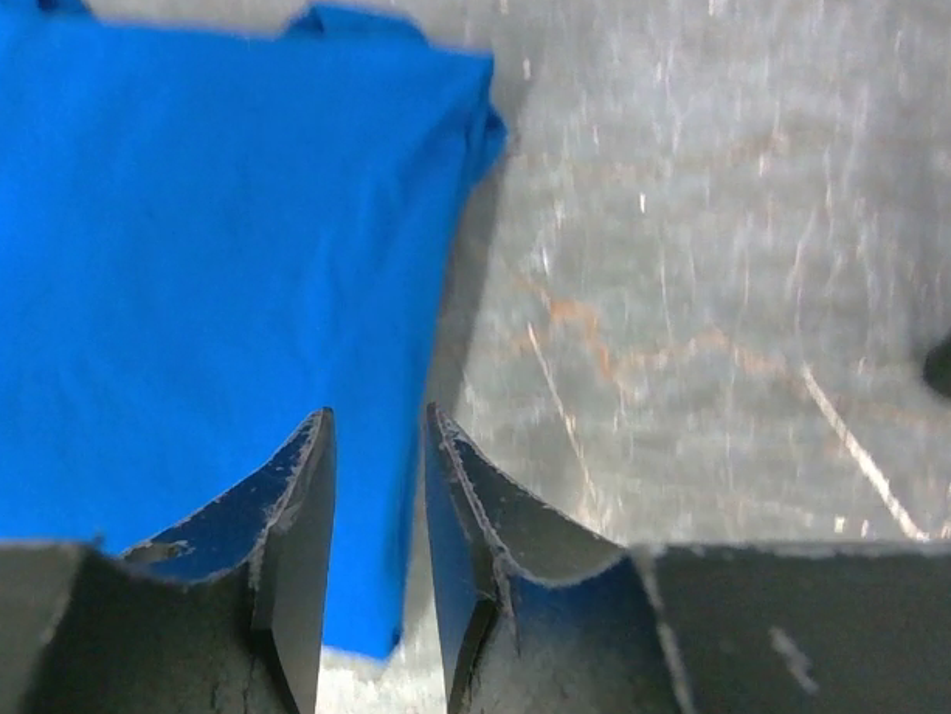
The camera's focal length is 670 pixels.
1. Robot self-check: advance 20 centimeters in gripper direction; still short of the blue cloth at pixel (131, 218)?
no
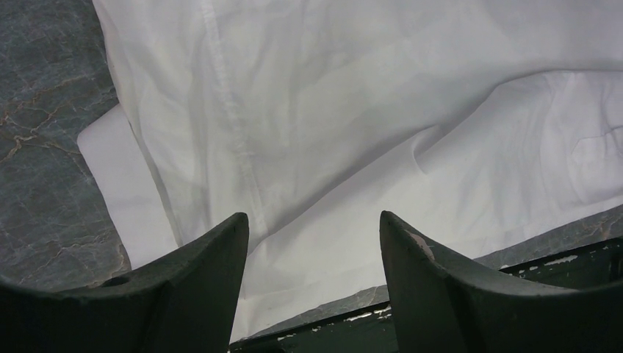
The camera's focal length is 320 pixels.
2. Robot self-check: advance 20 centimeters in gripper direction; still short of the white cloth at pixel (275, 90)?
no
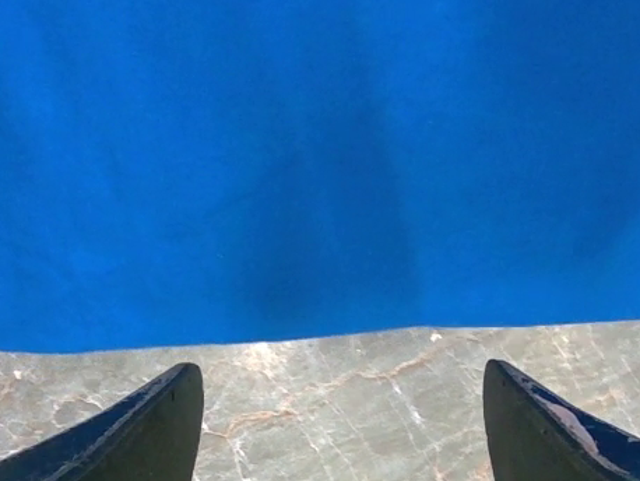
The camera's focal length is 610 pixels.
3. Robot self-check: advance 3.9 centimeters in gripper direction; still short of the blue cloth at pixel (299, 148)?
yes
